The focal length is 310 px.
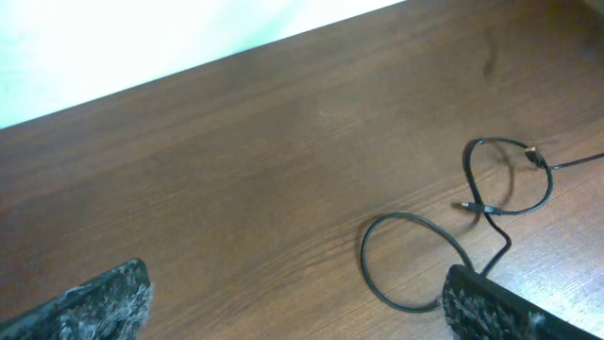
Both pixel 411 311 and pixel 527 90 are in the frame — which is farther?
pixel 527 90

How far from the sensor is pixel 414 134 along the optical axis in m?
0.517

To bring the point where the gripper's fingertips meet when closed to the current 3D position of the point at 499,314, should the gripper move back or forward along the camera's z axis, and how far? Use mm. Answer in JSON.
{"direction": "back", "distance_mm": 24}

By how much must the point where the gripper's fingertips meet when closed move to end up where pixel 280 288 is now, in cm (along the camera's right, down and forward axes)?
(-2.7, 11.9, 30.2)

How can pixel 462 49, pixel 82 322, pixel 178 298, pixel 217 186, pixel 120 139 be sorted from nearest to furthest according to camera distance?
1. pixel 82 322
2. pixel 178 298
3. pixel 217 186
4. pixel 120 139
5. pixel 462 49

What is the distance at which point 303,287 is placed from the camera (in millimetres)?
398

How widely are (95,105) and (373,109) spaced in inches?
18.87

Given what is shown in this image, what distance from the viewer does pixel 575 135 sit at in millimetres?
529

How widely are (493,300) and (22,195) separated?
0.586m

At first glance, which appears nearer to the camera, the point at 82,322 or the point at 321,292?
the point at 82,322

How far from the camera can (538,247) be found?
434 millimetres

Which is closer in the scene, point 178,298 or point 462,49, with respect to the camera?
point 178,298

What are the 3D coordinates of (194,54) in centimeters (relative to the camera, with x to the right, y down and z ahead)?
(-19.4, -20.9, 54.9)

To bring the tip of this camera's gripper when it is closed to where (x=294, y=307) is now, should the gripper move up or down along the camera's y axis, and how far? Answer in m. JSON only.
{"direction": "down", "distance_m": 0.140}

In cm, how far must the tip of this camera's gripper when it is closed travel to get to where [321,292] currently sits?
32.7

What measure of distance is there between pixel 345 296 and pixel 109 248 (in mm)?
323

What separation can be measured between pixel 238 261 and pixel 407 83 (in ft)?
1.409

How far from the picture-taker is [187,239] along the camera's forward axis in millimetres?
422

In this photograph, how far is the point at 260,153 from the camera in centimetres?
48.9

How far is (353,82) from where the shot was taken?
565mm

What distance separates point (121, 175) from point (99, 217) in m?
0.069

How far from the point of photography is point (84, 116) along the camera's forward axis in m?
0.509

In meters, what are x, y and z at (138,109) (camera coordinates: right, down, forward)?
(-0.281, -0.105, 0.520)

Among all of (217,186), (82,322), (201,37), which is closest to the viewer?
(82,322)

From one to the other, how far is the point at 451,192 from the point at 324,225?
206 millimetres

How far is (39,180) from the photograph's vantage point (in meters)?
0.453

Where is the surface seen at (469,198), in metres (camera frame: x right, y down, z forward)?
(0.255, 0.043, 0.466)
